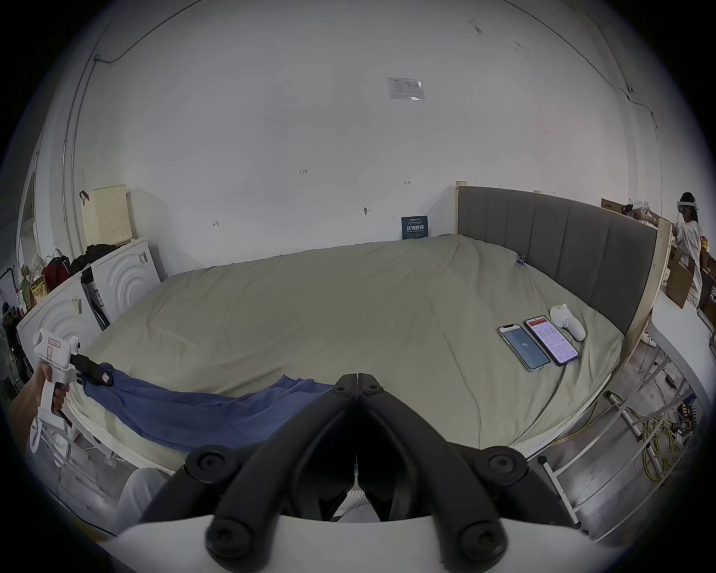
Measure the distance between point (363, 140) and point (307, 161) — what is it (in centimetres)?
34.5

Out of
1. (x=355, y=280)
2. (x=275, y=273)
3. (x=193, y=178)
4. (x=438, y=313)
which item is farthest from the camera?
(x=193, y=178)

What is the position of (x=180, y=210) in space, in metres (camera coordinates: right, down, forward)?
(-1.225, -0.522, 1.057)

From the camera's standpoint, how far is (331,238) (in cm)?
126.7

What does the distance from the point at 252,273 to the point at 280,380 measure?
69.9 cm

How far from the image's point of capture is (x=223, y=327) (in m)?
0.532

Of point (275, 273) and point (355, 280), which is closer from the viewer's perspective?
point (355, 280)

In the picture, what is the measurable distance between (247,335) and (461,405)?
505 mm

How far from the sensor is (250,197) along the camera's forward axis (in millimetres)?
1107

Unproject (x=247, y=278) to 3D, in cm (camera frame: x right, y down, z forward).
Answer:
(-49.4, -3.5, 86.3)

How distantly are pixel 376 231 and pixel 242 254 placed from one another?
0.884 meters

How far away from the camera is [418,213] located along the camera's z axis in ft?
4.094

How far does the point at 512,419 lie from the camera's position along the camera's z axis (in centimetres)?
23.5

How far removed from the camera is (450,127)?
1012mm

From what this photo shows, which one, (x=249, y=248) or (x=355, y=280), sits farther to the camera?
(x=249, y=248)

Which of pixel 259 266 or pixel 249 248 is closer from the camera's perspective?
pixel 259 266

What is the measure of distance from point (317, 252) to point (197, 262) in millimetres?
930

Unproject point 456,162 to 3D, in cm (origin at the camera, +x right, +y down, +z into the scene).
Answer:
(62.9, -79.5, 111.5)

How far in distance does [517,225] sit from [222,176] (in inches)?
62.45

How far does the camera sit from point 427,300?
0.566m

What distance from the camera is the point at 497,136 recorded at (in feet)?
3.362

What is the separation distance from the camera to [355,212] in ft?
3.992

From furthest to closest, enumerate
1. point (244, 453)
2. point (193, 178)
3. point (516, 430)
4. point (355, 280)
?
point (193, 178) → point (355, 280) → point (516, 430) → point (244, 453)
